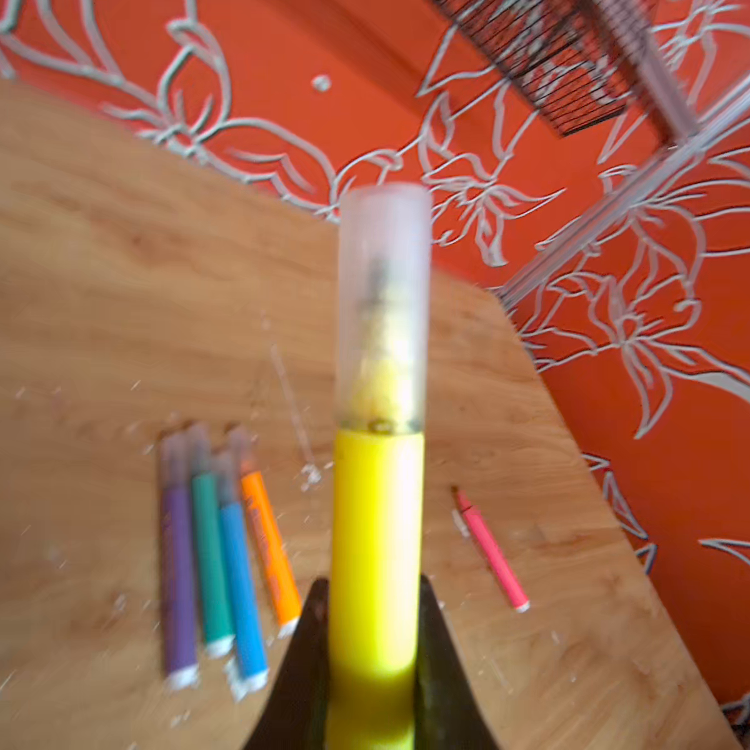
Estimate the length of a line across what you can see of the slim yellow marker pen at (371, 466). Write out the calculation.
True span ≈ 1.4 cm
Opposite edges: (334, 465), (423, 468)
Span in pixels = sqrt((423 - 334)^2 + (468 - 465)^2) = 89 px
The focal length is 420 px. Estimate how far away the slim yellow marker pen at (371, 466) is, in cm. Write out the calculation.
Depth = focal length * true span / span in pixels = 420 * 1.4 / 89 = 6.6 cm
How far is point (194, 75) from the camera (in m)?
0.46
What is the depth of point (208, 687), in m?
0.23
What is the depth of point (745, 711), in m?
0.58
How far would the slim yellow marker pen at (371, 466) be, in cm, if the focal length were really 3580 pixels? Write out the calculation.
Depth = focal length * true span / span in pixels = 3580 * 1.4 / 89 = 56.3 cm
